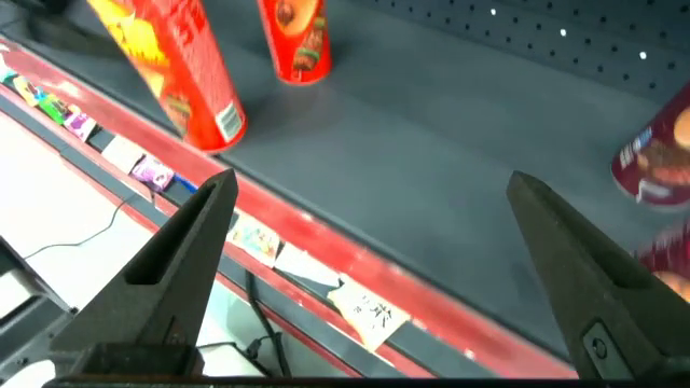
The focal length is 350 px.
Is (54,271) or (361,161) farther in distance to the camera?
(54,271)

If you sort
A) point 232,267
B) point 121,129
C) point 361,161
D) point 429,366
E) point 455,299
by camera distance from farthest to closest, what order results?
point 232,267, point 429,366, point 121,129, point 361,161, point 455,299

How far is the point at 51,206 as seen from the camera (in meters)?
1.404

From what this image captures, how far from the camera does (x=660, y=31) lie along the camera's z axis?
1.059 feet

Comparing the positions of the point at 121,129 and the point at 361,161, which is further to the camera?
the point at 121,129

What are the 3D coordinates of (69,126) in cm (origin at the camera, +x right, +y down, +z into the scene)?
(-75.1, -18.9, 97.0)

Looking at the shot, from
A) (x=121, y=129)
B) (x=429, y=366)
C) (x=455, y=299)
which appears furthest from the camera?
(x=429, y=366)

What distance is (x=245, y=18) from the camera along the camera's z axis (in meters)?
0.468

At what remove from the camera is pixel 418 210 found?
30.2 centimetres

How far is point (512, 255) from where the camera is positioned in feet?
0.909

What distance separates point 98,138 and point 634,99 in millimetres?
1108

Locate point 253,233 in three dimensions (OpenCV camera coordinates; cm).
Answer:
(-18.7, 8.0, 74.0)

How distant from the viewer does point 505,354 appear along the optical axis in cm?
25.6

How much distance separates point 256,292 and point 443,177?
36.08 inches

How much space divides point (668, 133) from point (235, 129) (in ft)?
1.134

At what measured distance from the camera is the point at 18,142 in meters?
1.556

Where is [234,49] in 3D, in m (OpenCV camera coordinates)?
(-0.134, -0.180, 0.435)

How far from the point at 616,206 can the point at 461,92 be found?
0.176 meters

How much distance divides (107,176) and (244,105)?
1269 millimetres

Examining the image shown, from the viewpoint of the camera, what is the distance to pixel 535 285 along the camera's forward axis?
0.264 m

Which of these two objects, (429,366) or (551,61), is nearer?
(551,61)

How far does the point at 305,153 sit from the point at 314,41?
0.362 feet

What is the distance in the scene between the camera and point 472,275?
26.9 centimetres
